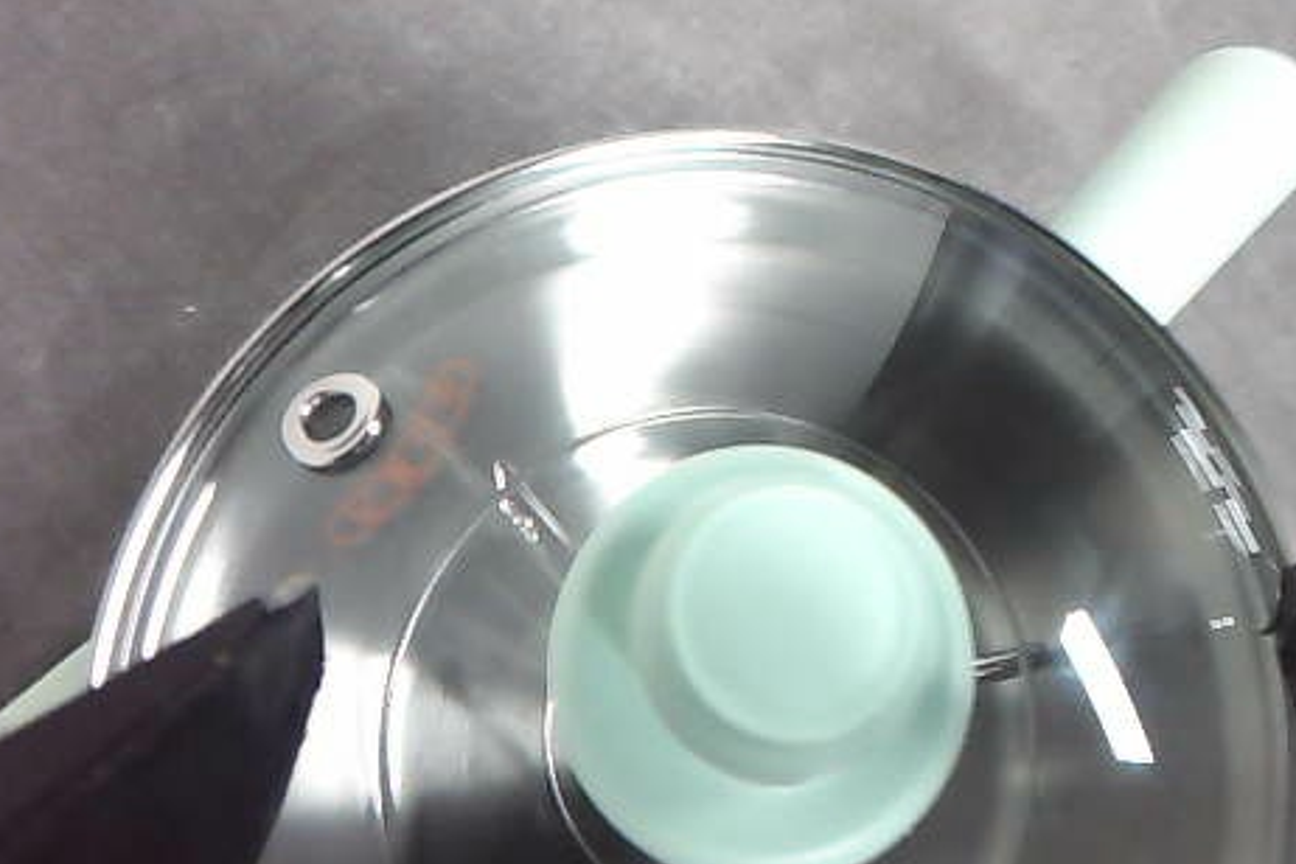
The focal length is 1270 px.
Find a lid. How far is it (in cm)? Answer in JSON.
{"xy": [702, 587], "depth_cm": 12.6}
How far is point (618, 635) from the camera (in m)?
0.142
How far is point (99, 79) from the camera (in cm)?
34.2
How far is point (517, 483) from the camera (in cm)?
18.1
